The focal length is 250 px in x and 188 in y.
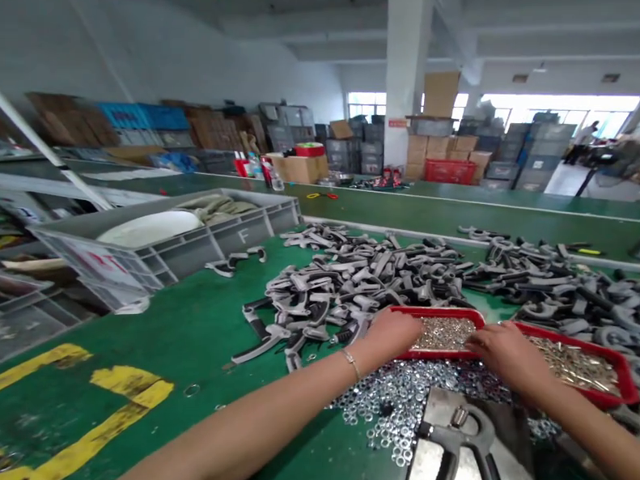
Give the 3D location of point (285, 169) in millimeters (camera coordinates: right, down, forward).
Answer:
(-196, -630, 1965)

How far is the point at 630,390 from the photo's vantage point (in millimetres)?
222

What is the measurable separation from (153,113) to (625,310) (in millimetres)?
3452

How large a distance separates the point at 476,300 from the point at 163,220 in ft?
3.411

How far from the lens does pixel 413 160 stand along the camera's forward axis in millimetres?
3957

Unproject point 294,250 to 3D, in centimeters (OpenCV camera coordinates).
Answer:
(-7.5, 5.2, 92.0)

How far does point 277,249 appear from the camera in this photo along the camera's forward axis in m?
0.944

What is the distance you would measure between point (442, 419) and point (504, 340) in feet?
0.611

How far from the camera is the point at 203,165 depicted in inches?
101.32

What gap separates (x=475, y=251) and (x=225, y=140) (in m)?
7.824

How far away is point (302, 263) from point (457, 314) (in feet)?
1.694

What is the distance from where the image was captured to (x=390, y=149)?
171.18 inches

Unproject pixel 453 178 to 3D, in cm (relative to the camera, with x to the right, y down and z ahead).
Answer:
(192.3, -120.9, 344.1)

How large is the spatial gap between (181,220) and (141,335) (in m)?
0.526

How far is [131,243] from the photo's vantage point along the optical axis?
3.423ft

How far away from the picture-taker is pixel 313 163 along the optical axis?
189.5 centimetres

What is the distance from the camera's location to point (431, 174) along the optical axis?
360.0cm

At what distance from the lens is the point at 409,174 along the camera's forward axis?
4.265 meters
